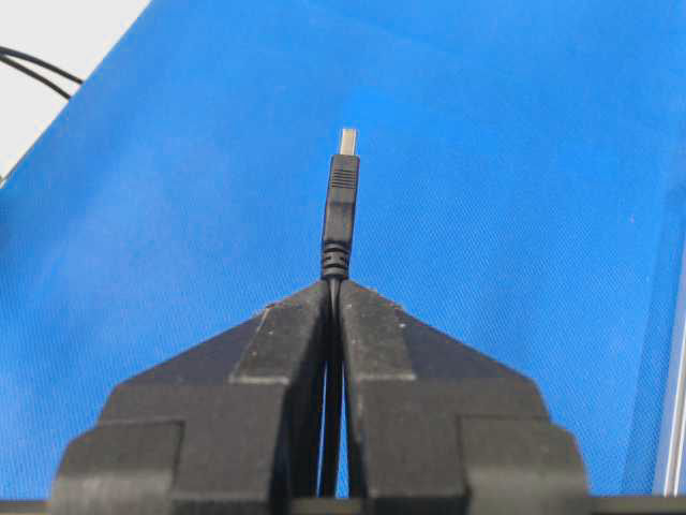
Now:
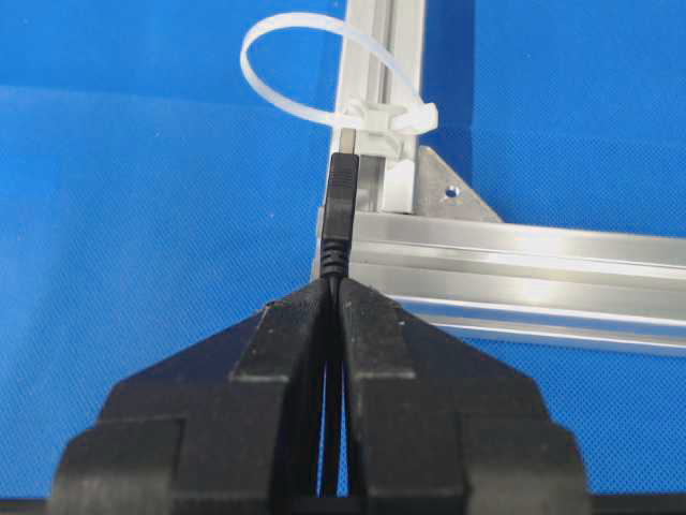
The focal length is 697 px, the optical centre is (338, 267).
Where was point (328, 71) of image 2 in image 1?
out of view
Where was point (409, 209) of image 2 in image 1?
out of view
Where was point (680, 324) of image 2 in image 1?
out of view
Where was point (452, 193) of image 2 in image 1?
out of view
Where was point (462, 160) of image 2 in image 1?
out of view
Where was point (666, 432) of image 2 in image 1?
out of view
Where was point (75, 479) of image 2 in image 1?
on the gripper
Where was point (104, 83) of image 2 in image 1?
out of view
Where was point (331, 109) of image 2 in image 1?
out of view
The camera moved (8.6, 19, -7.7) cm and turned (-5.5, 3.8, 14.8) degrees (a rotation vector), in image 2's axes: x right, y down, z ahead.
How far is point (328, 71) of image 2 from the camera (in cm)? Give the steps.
In image 1: out of view, so can't triangulate
Depth by eye ≈ 28.0 cm
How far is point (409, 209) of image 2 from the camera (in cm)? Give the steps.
In image 1: out of view, so can't triangulate
Depth by eye ≈ 22.0 cm
